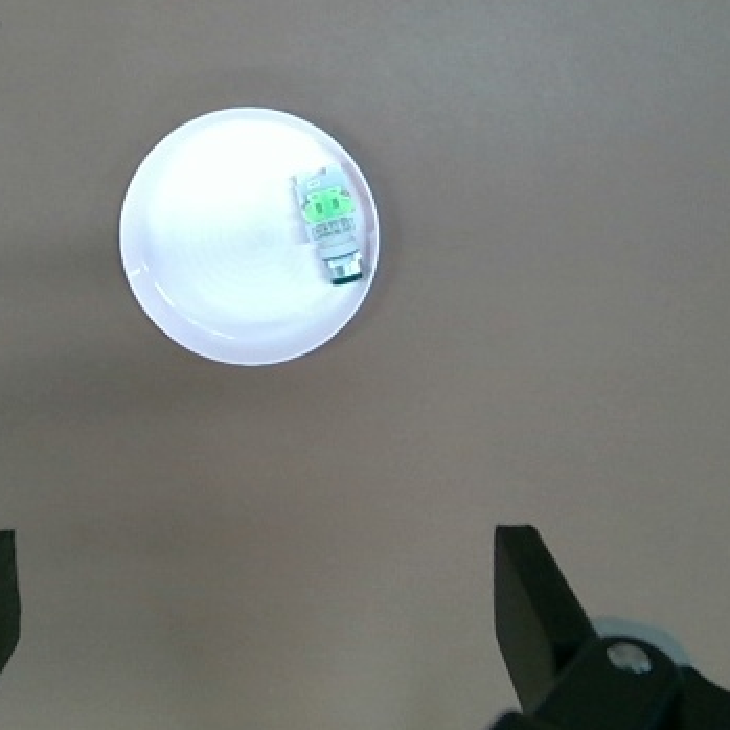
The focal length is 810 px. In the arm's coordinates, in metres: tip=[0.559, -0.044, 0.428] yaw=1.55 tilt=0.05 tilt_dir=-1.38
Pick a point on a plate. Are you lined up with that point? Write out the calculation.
Plate: pixel (224, 266)
Going straight down, the gripper lands at: (319, 255)
Gap right in the picture ≈ -0.068 m
Gap up in the picture ≈ -0.007 m
Picture right, in the arm's axes = (cos(yaw), sin(yaw)) = (cos(1.55), sin(1.55)) = (0.021, 1.000)
Picture up, in the arm's axes = (-sin(yaw), cos(yaw)) = (-1.000, 0.021)
Move = gap right * picture right + gap up * picture up = -0.068 * (0.021, 1.000) + (-0.007) * (-1.000, 0.021) = (0.006, -0.068) m
Target = tip + move = (0.559, -0.044) + (0.006, -0.068) = (0.565, -0.112) m
Distance to move = sqrt(0.006^2 + (-0.068)^2) = 0.068 m
Lined up (within 0.02 m)? 0.068 >= 0.02, so no
